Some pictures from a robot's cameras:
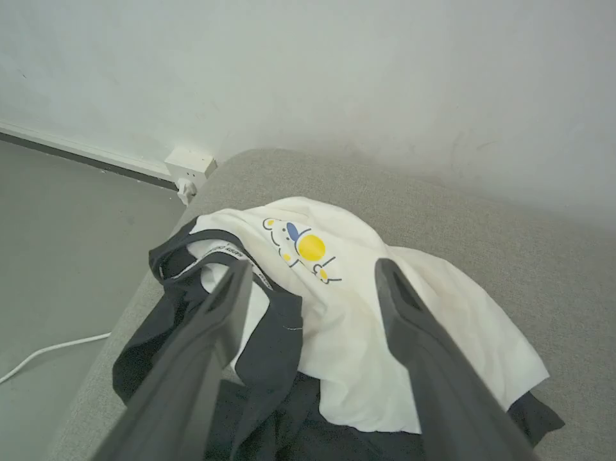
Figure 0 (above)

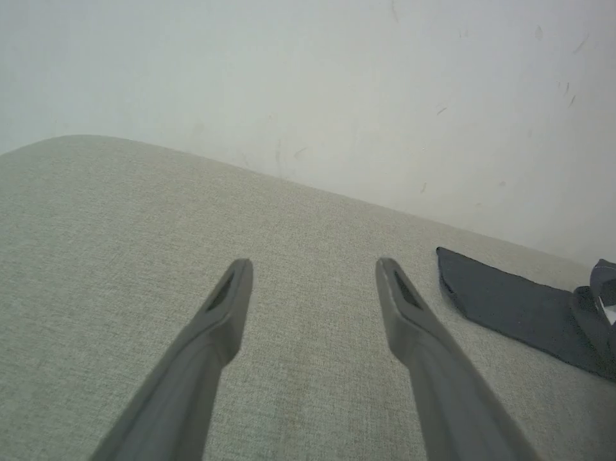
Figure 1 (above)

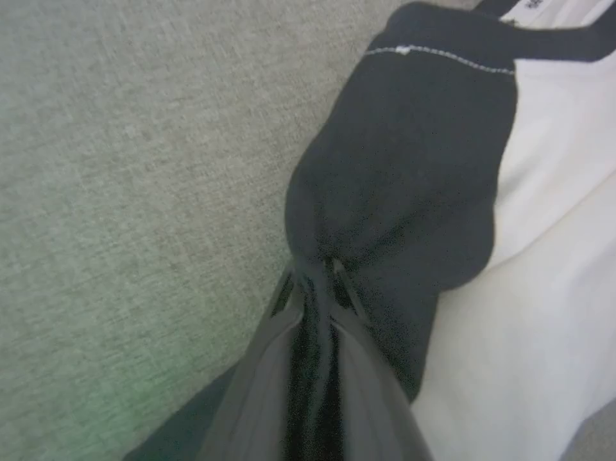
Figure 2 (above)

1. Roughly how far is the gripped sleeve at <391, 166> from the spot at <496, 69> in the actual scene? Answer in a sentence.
distance from the gripped sleeve at <391, 166> to the spot at <496, 69> is roughly 61 millimetres
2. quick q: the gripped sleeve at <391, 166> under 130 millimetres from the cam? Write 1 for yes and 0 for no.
1
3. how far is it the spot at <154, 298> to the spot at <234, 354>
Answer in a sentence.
The straight-line distance between the spot at <154, 298> and the spot at <234, 354> is 28 millimetres.
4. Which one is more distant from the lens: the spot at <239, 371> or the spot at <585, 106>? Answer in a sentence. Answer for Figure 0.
Comparing the spot at <239, 371> with the spot at <585, 106>, the object at greater depth is the spot at <585, 106>.
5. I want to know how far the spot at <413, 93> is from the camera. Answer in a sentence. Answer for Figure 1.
From the lens, the spot at <413, 93> is about 465 millimetres away.
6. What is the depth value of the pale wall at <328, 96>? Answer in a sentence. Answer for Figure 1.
Relative to the camera, the pale wall at <328, 96> sits at a depth of 483 millimetres.
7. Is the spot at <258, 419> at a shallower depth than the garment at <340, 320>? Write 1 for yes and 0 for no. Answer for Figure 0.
1
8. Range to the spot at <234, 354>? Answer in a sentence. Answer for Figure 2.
In camera coordinates, the spot at <234, 354> has a depth of 94 millimetres.
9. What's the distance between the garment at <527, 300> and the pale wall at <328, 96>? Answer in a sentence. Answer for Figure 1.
The vector from the garment at <527, 300> to the pale wall at <328, 96> has a length of 381 millimetres.
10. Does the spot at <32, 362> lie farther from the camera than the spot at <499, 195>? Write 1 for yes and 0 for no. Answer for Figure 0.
1
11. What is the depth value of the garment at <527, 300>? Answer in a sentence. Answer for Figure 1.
The depth at the garment at <527, 300> is 283 millimetres.
